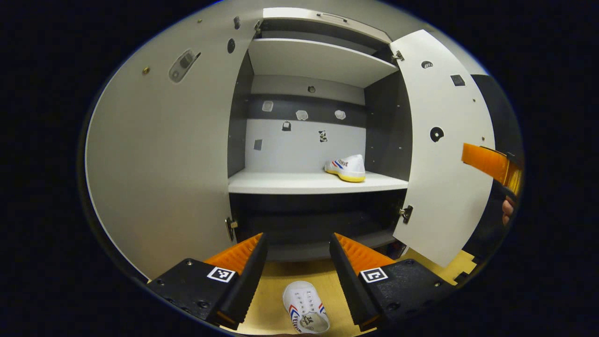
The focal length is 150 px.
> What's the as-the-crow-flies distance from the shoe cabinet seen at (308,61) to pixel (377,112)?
336mm.
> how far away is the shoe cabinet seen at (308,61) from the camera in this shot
381mm.
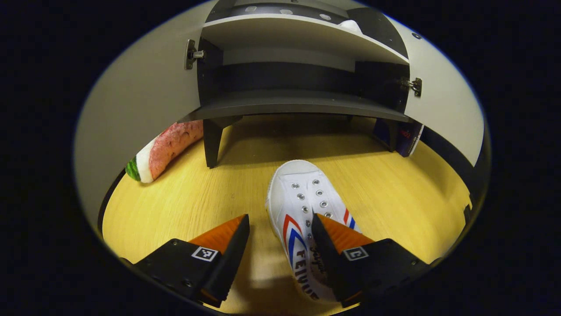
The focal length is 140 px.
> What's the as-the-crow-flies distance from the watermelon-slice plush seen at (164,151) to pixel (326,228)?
315mm.
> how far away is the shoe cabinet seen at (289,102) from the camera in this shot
188mm.
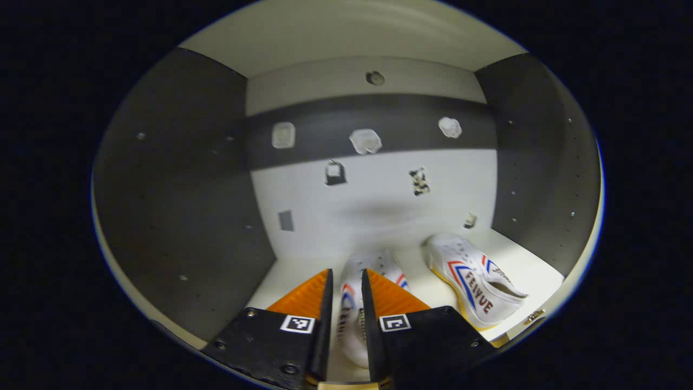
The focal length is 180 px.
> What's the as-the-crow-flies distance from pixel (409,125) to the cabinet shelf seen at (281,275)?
367mm.
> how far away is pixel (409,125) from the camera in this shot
249mm.
